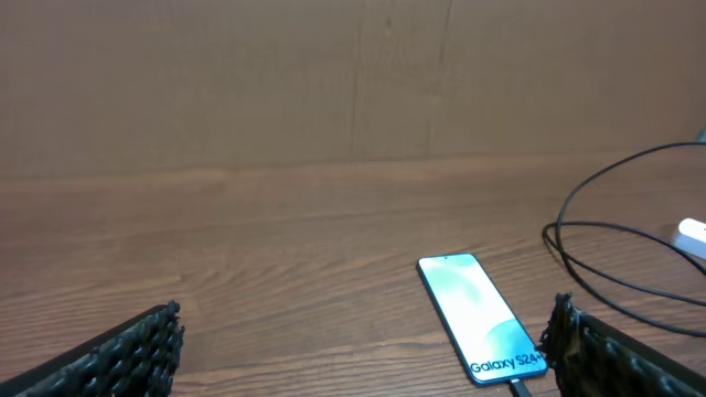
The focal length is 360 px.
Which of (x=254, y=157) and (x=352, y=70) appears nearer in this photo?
(x=352, y=70)

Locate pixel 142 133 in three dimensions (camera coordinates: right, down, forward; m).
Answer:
(-0.328, -0.101, 0.553)

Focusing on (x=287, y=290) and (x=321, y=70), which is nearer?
(x=287, y=290)

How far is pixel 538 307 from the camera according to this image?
0.389 m

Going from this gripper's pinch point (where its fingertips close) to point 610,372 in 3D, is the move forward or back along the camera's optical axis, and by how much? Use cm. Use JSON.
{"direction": "back", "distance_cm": 2.4}

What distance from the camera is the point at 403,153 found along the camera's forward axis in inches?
26.63

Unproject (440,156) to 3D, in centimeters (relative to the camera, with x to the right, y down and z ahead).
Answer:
(16.8, -8.4, 69.5)

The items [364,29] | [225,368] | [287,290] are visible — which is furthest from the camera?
[364,29]

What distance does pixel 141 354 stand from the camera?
0.253 ft

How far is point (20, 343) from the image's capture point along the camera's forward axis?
0.318 meters

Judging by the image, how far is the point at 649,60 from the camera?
0.692m

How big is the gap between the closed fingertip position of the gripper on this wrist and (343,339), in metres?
0.266

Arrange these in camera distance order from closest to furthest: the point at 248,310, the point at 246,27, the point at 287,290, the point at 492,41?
the point at 248,310 < the point at 287,290 < the point at 246,27 < the point at 492,41

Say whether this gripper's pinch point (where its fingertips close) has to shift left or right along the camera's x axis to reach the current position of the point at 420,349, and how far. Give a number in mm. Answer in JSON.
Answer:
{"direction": "right", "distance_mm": 64}

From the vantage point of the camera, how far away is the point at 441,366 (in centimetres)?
32.3

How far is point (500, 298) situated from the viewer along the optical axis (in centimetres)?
38.5

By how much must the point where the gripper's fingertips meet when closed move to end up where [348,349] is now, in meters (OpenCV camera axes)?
(-0.005, 0.106, 0.237)

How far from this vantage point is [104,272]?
0.393 meters

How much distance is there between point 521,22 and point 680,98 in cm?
45.5

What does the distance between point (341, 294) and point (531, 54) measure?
0.544 m

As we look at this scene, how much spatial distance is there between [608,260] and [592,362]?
0.476 metres

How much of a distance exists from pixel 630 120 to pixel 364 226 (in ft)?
2.194

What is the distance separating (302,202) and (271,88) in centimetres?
18.8

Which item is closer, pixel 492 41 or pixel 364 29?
pixel 364 29

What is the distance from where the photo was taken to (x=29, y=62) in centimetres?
47.4

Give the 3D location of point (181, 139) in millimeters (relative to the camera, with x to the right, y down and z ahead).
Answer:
(-276, -96, 571)

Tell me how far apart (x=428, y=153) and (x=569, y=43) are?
1.032 feet
